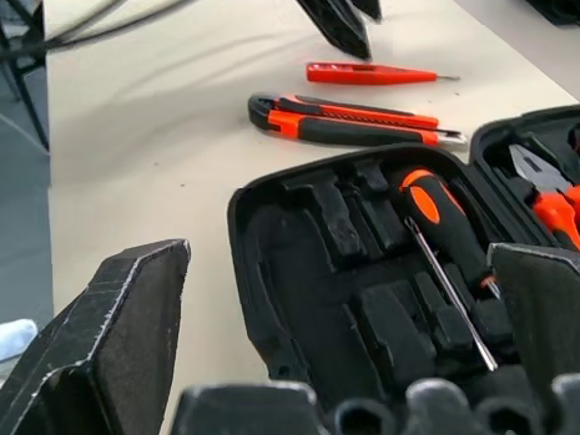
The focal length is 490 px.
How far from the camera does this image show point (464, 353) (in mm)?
215

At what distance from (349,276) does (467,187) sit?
0.09 meters

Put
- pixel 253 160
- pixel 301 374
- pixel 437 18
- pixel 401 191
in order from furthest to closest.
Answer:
pixel 437 18 → pixel 253 160 → pixel 401 191 → pixel 301 374

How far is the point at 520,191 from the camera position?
0.27 m

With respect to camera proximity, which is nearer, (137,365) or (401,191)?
(137,365)

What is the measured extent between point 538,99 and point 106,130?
12.84 inches

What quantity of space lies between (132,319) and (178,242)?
30mm

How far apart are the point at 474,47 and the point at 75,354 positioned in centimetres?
45.3

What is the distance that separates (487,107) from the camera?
37.3 centimetres

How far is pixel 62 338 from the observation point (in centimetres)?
6.1

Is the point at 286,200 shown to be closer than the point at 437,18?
Yes

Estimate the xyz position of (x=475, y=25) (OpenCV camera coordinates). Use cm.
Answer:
(17.4, -17.9, 46.6)

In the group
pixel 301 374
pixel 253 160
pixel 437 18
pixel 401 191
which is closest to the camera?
pixel 301 374

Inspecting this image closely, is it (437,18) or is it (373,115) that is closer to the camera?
(373,115)

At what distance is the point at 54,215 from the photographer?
0.32 m

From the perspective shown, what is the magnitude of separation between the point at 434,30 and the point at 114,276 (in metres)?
0.46

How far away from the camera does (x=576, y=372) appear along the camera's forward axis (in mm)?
71

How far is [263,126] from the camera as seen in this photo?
0.36 m

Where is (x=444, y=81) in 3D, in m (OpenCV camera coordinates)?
(0.124, -0.109, 0.400)

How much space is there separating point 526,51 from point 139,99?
33.1cm

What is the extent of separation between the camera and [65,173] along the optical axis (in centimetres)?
34.2

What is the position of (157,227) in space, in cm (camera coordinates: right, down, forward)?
(-7.9, 0.6, 30.3)

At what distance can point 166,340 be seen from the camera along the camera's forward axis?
0.280 feet
